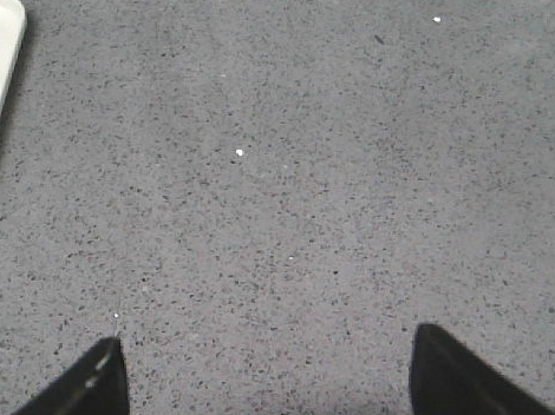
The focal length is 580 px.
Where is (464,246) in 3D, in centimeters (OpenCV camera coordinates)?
(11.0, 2.3, 34.4)

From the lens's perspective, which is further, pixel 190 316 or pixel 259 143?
pixel 259 143

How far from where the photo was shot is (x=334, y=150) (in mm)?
383

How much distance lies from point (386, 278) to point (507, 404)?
0.812ft

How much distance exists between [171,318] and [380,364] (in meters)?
0.11

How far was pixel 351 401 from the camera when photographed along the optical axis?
0.29 m

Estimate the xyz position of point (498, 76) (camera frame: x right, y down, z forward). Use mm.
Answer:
(161, -95, 430)

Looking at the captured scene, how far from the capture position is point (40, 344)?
0.30 meters

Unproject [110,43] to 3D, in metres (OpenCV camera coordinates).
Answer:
(-0.124, -0.122, 0.434)

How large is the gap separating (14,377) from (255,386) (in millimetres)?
120

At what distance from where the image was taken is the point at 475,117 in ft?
1.33

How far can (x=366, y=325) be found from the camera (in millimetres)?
312

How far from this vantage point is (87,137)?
14.97 inches

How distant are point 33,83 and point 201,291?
205 mm

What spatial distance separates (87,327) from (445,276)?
0.651ft

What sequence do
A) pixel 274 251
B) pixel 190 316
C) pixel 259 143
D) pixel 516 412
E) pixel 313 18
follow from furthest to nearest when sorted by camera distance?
1. pixel 313 18
2. pixel 259 143
3. pixel 274 251
4. pixel 190 316
5. pixel 516 412

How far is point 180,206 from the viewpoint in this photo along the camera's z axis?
1.152 ft

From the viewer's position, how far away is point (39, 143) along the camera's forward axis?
0.38 m

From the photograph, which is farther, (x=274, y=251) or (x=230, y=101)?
(x=230, y=101)

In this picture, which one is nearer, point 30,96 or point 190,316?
point 190,316

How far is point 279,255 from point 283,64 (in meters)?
0.16

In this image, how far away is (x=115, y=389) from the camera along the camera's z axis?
0.329 feet

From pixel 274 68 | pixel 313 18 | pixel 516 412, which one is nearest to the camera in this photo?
pixel 516 412
